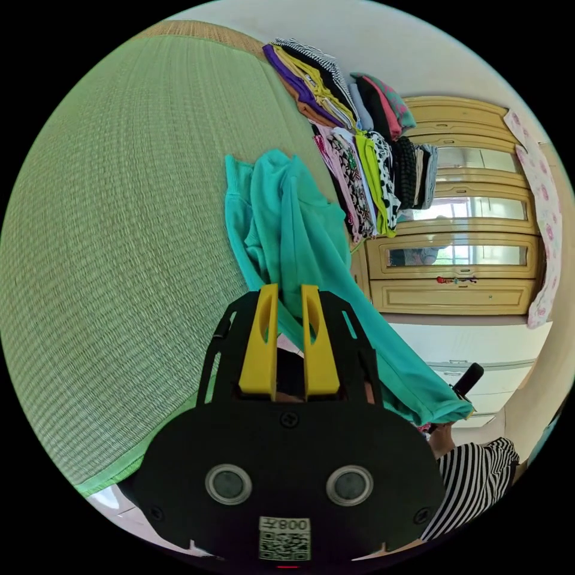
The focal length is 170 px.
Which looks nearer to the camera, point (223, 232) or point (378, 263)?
point (223, 232)

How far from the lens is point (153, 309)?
0.582ft

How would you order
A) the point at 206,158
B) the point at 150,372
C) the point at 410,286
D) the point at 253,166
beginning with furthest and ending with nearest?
the point at 410,286 > the point at 253,166 > the point at 206,158 > the point at 150,372

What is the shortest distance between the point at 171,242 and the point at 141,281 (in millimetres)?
68

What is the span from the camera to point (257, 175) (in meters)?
0.277

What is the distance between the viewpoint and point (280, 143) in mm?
376

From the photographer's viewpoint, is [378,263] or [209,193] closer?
[209,193]

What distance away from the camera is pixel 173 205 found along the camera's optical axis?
0.623ft

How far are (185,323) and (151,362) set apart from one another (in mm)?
75

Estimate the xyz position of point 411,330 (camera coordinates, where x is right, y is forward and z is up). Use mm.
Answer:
(1621, 1869, -485)

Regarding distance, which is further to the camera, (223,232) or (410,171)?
(410,171)

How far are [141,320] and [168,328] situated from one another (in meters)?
0.039

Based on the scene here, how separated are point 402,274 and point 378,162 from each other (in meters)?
1.578

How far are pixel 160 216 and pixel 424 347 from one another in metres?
2.789

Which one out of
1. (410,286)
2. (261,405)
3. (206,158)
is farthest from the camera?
(410,286)

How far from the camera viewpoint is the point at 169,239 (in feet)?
0.632

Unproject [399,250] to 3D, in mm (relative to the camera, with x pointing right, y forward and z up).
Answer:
(1248, 1629, 493)

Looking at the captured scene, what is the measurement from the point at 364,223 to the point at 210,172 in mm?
692

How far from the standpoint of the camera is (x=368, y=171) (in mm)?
563

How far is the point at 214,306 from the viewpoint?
0.251 meters

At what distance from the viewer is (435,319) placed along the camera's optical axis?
168.3 centimetres

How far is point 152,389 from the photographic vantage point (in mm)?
165

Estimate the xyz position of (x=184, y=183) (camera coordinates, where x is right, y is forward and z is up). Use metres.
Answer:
(-0.162, 0.197, 0.170)
